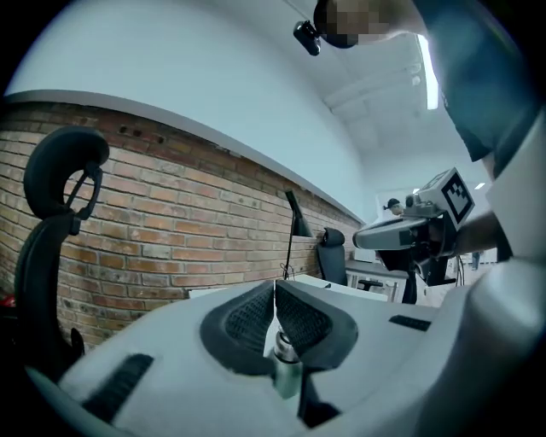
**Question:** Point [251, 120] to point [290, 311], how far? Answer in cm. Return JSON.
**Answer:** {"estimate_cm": 75.0}

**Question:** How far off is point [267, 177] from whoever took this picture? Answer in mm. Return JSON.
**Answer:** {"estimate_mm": 790}

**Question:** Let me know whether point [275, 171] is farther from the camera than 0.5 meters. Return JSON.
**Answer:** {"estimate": true}

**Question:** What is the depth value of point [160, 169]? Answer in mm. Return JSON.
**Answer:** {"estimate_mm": 410}

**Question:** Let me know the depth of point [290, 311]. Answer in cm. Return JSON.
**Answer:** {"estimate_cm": 8.5}

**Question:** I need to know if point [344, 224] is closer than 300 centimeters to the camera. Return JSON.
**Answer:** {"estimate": true}

